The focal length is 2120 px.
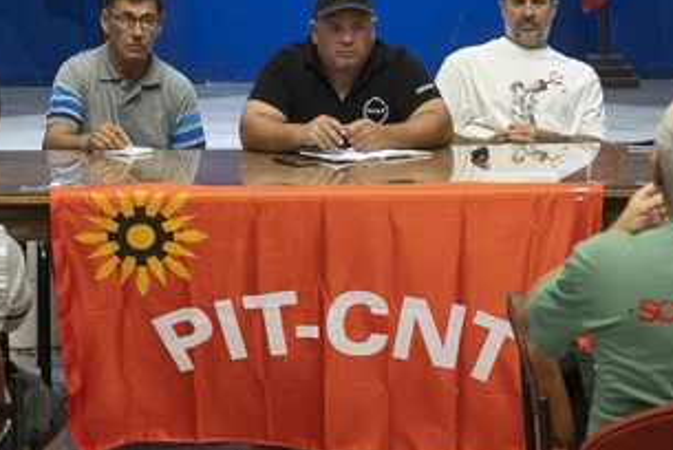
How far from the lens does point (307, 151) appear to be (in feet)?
19.7

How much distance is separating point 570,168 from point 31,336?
186cm

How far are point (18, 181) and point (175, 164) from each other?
1.55 ft

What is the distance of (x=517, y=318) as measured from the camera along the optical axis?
3.76 meters

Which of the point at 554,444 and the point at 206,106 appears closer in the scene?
the point at 554,444

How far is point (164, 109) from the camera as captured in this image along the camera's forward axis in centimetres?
636

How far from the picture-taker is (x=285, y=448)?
18.6ft

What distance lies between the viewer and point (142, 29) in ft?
20.3

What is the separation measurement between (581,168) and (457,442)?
2.68 feet

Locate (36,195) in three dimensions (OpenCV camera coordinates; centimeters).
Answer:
(-76, -8, 541)

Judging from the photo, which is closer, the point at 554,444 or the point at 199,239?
the point at 554,444

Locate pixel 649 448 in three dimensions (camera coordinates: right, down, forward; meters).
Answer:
(0.47, 0.34, 3.21)

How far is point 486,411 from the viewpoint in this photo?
5.44m

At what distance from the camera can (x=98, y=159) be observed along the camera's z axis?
596 centimetres

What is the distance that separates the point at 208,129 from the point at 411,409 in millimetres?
5125

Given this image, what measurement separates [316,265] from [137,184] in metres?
0.52

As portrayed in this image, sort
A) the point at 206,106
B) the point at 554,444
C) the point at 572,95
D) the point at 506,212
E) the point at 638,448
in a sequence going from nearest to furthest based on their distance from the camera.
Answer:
the point at 638,448, the point at 554,444, the point at 506,212, the point at 572,95, the point at 206,106

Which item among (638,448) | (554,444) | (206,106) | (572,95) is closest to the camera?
(638,448)

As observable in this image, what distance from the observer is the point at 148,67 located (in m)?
6.36

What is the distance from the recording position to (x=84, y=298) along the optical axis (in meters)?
5.43

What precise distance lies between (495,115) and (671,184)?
3.12 metres

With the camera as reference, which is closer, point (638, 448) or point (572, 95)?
point (638, 448)

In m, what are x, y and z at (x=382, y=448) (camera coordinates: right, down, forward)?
(0.12, 0.58, 5.49)
